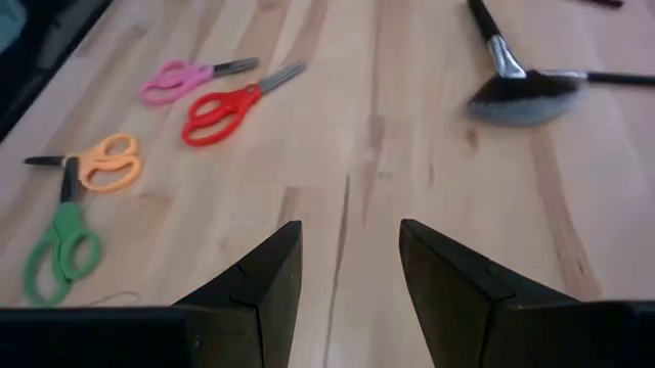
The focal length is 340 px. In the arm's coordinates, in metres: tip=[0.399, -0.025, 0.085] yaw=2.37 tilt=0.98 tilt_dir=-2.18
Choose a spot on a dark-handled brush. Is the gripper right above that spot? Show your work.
Dark-handled brush: pixel (524, 97)
Spot straight below the gripper: (384, 307)
Error right in the image: about 0.105 m
Error up in the image: about 0.123 m
Image right, in the arm's axes = (cos(yaw), sin(yaw)) = (cos(2.37), sin(2.37)) = (-0.717, 0.697)
Image up, in the arm's axes = (-sin(yaw), cos(yaw)) = (-0.697, -0.717)
Move = error right * image right + error up * image up = 0.105 * (-0.717, 0.697) + 0.123 * (-0.697, -0.717) = (-0.161, -0.015) m
Target = tip + move = (0.399, -0.025) + (-0.161, -0.015) = (0.238, -0.040) m
Distance to move = sqrt((-0.161)^2 + (-0.015)^2) = 0.162 m
Lined up (within 0.02 m)? 0.162 >= 0.02, so no
